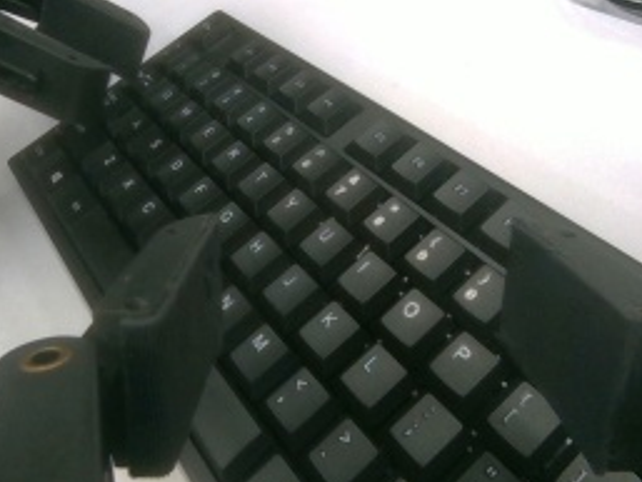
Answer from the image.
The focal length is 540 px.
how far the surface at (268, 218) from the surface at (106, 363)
119 millimeters

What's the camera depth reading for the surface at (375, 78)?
243 millimeters

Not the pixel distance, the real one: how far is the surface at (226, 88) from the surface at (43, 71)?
78 millimeters

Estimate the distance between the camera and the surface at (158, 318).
68 millimeters

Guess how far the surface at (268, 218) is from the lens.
184 millimeters

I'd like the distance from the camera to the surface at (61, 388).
61 millimeters

